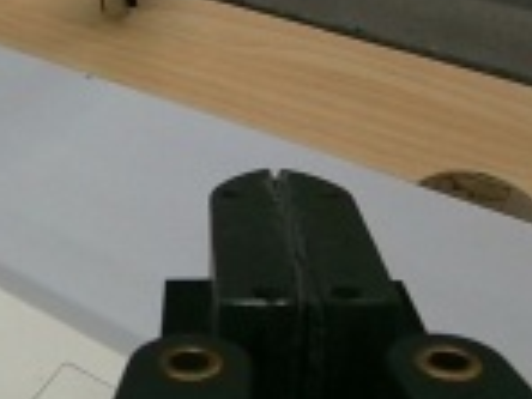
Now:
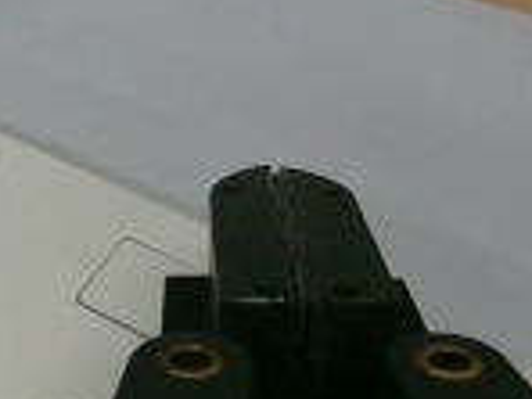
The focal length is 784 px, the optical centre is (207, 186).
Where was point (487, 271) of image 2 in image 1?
hidden
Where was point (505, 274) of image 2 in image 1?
hidden
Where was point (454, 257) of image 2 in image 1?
hidden
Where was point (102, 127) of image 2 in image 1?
[63, 264]
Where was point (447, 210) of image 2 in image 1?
hidden
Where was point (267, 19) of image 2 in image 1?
[196, 177]
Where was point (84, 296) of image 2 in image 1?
out of view
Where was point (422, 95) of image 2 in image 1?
hidden
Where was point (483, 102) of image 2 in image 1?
hidden
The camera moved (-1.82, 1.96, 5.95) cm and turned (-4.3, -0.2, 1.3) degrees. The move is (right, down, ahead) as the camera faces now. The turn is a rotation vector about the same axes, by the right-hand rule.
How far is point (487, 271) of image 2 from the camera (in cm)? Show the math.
Same point in image 1: hidden, so can't triangulate
Depth by eye ≈ 14.7 cm
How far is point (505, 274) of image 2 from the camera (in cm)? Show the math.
Same point in image 1: hidden, so can't triangulate
Depth by eye ≈ 14.6 cm
